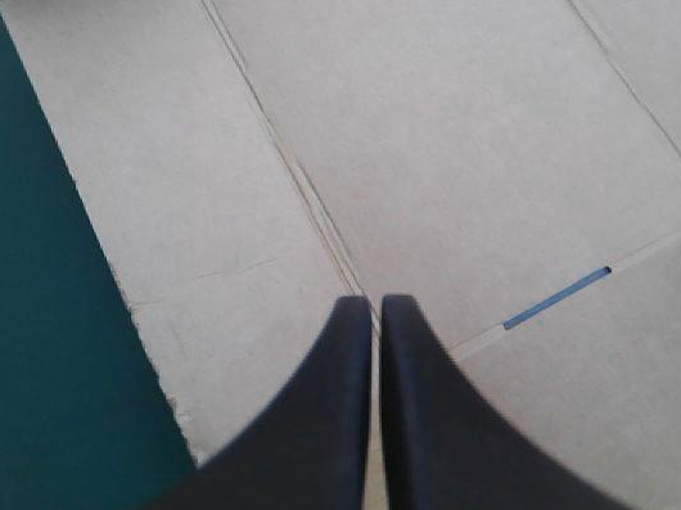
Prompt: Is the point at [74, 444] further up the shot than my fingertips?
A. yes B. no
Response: B

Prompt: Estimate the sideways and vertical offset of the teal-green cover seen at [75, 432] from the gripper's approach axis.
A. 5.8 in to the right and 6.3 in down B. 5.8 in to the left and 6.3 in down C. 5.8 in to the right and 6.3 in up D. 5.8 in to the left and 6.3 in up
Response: B

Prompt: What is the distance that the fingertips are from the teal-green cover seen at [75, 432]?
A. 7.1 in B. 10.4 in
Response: B

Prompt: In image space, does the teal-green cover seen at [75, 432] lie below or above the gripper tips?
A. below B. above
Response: A

